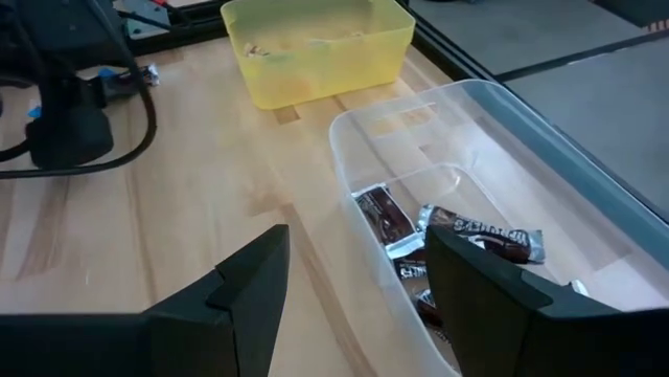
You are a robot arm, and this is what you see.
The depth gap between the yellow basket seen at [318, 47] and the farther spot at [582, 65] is 158.7 cm.
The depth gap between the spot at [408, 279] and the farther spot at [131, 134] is 11.0 cm.
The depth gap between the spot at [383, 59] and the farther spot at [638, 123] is 124.3 cm.
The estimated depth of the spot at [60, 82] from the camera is 28.1 cm.
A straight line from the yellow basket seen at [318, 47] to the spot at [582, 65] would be 220.8 cm long.
